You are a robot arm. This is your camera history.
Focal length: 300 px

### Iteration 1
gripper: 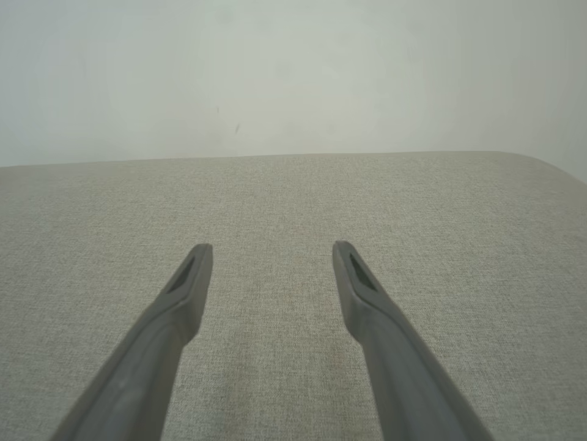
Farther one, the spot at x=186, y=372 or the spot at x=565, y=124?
the spot at x=565, y=124

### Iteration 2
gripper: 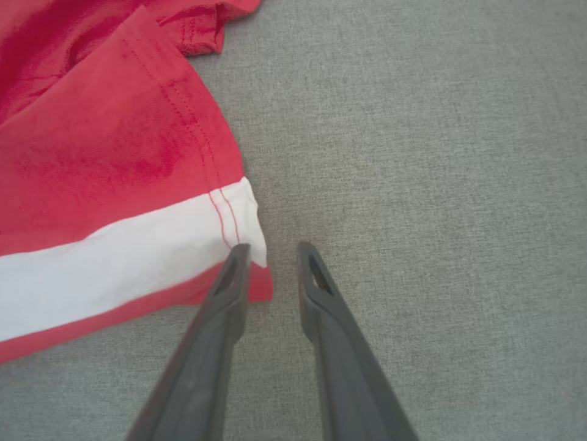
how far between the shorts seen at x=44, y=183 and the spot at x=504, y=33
approximately 0.281 m
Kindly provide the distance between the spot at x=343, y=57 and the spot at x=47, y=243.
approximately 0.190 m
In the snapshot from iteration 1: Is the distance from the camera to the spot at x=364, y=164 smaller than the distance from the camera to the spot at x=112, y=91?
yes
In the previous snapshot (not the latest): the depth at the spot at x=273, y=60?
approximately 0.551 m
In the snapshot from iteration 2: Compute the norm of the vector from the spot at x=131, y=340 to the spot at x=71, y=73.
approximately 0.131 m
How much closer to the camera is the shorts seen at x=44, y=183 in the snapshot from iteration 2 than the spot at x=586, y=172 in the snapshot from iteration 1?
0.477 m
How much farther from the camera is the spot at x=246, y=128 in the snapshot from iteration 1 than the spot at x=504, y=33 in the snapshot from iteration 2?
0.417 m
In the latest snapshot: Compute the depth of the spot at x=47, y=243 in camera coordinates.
approximately 0.144 m
